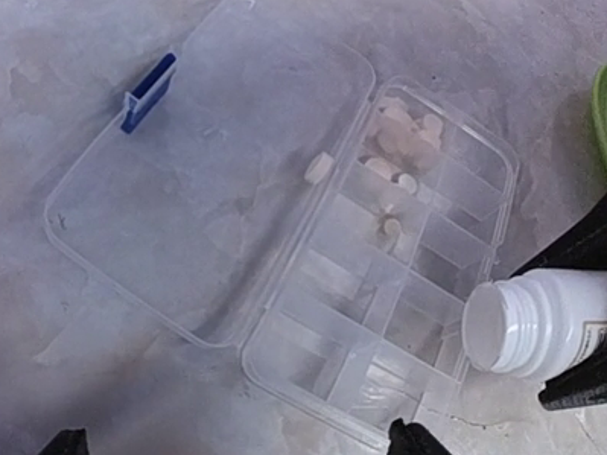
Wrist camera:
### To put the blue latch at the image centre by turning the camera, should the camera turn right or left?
left

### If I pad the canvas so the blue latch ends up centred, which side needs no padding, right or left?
right

